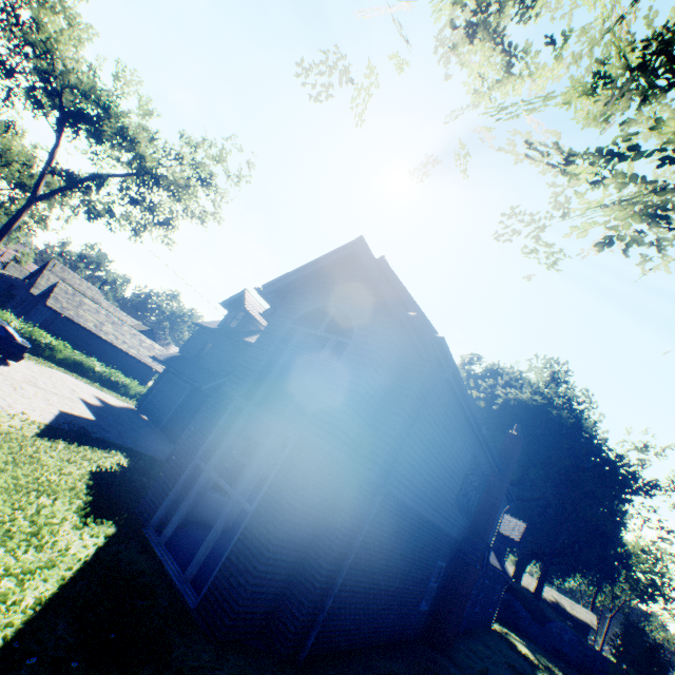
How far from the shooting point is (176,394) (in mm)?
21312

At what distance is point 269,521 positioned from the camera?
643 cm

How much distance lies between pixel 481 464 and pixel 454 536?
285 centimetres

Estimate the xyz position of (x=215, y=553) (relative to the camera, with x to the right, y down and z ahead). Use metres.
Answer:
(-3.17, 5.61, 8.77)

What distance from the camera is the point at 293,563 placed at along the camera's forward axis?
6695 mm

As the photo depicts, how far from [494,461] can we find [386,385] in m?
8.40

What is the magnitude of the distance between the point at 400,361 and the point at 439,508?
5786 millimetres

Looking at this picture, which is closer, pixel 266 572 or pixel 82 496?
pixel 266 572

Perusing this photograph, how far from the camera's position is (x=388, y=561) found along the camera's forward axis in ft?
28.6

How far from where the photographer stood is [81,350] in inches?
1169

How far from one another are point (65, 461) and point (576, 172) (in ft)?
42.2

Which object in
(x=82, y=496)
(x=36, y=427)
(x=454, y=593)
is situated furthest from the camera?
(x=454, y=593)

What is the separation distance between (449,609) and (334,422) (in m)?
10.7

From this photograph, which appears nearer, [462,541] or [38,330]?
[462,541]

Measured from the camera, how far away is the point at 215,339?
898 inches

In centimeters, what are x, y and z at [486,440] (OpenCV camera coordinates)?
(521, 359, 1177)

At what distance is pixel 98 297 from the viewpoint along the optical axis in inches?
1631

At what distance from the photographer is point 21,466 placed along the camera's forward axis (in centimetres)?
822

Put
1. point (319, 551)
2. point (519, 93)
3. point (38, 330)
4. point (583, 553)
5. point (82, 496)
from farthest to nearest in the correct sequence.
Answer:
point (583, 553) > point (38, 330) > point (82, 496) > point (319, 551) > point (519, 93)

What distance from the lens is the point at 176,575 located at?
6.70m

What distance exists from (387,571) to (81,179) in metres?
27.9

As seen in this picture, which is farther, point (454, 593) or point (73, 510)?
point (454, 593)

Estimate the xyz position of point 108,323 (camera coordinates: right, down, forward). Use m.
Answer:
(-21.69, -1.35, 31.91)
